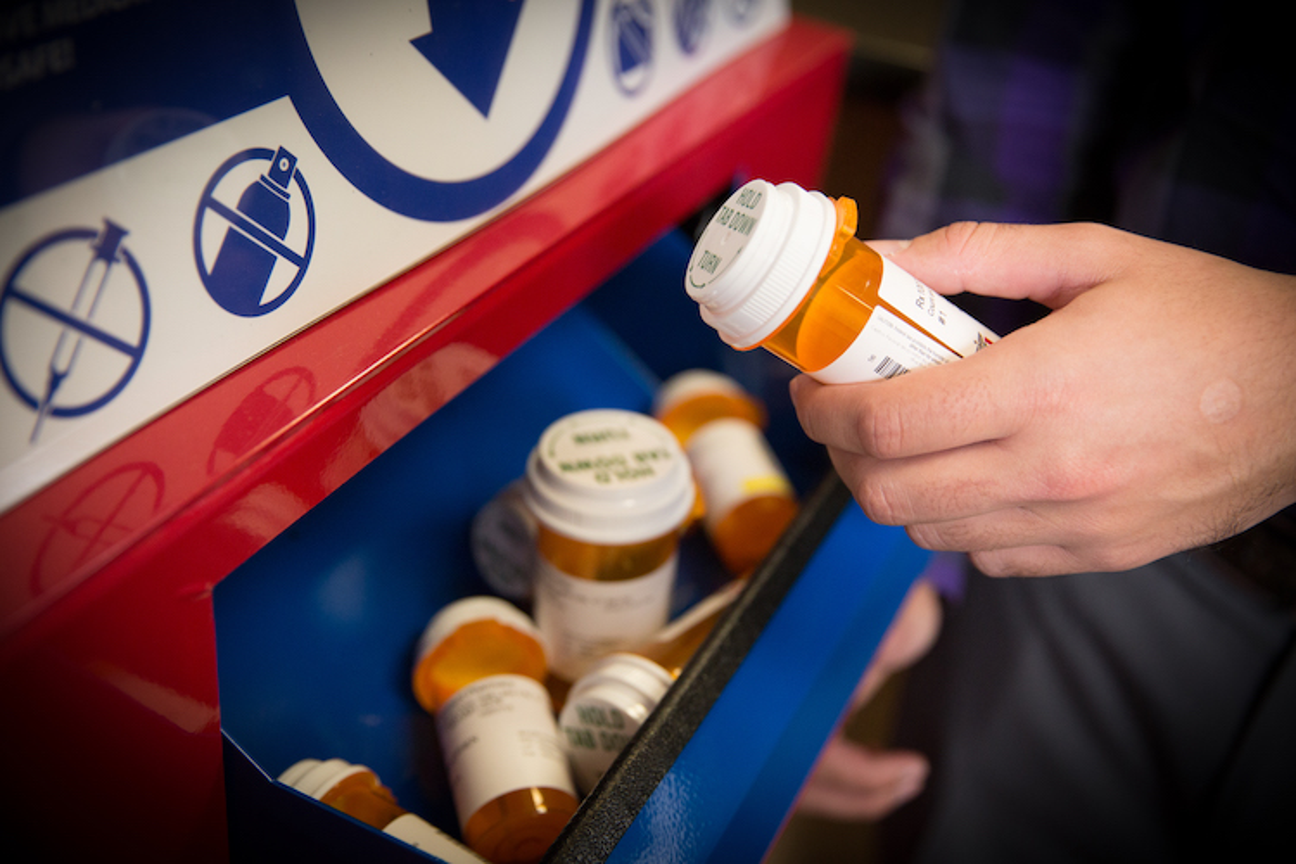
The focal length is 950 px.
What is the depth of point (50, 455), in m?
0.191
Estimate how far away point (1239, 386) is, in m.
0.237
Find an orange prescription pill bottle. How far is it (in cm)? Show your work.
Pixel: (819, 291)
Edges: (702, 235), (965, 356)
Size in the image = √((965 − 702)² + (356 − 235)²) = 289 px
True size ≈ 7.0 cm
Distance = focal length × true size ÷ size in the image = 950 × 7.0 ÷ 289 = 23.0 cm
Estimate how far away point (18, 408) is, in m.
0.183
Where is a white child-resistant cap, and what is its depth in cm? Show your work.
Pixel: (759, 258)
Edges: (714, 327), (806, 190)
Size in the image = √((806 − 714)² + (327 − 190)²) = 165 px
True size ≈ 3.8 cm
Distance = focal length × true size ÷ size in the image = 950 × 3.8 ÷ 165 = 21.9 cm
